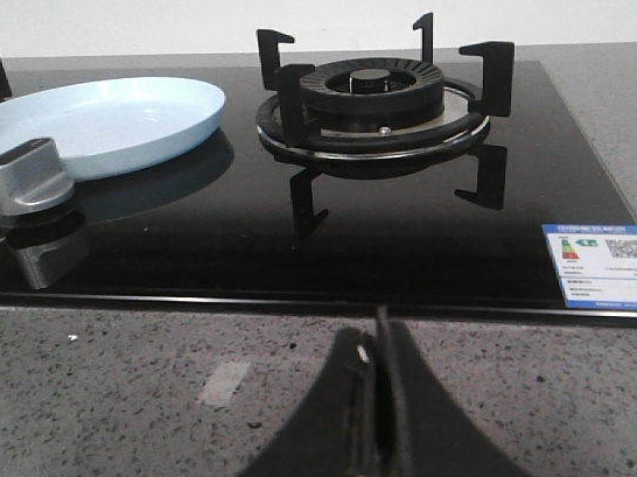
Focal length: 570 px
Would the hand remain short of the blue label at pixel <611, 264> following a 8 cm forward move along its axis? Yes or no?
yes

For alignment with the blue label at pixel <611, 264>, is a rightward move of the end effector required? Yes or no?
yes

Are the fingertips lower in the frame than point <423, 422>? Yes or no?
no

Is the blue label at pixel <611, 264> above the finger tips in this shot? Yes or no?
yes

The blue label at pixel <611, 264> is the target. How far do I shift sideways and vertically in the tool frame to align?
right 10.5 cm, down 3.9 cm

